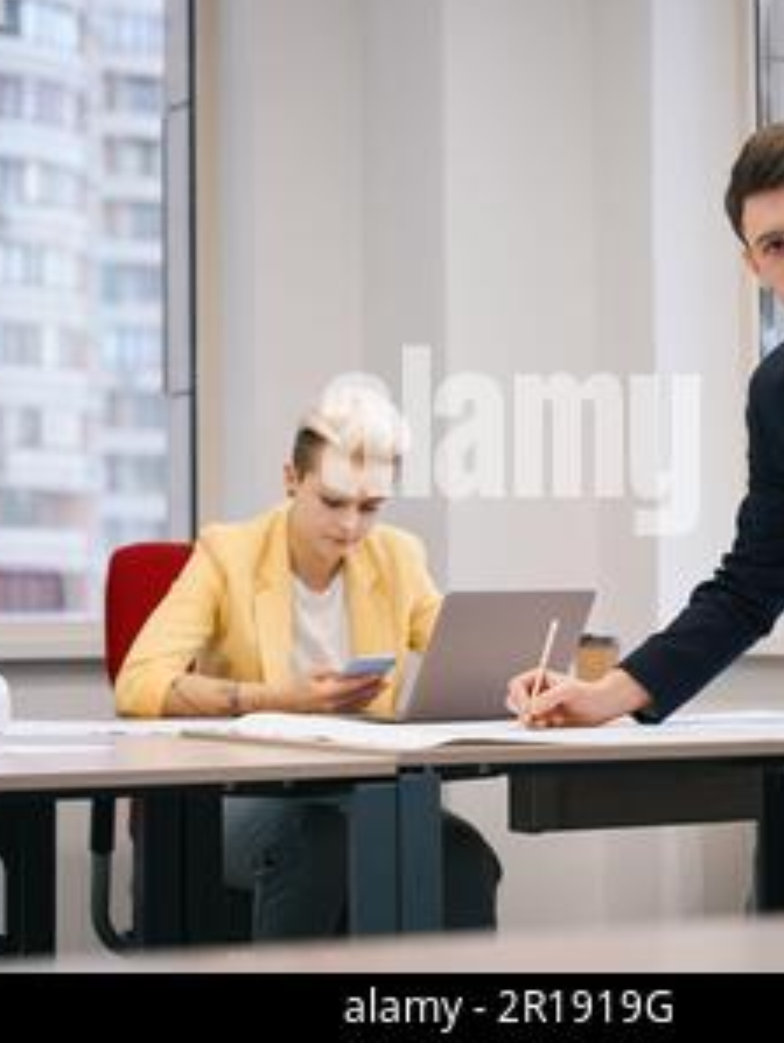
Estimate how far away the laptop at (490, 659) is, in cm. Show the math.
Edges: (395, 717), (593, 593)
Actual size ≈ 29.8 cm
Apparent size = √((593 − 395)² + (717 − 593)²) = 234 px
Focal length ≈ 2110 px
Distance = focal length × actual size ÷ apparent size = 2110 × 29.8 ÷ 234 = 268.7 cm
